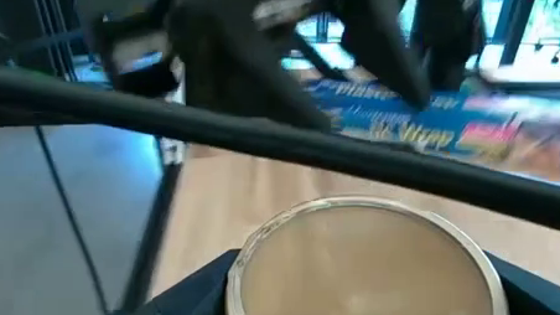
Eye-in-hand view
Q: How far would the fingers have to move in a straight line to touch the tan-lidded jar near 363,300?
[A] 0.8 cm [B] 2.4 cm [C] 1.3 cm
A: B
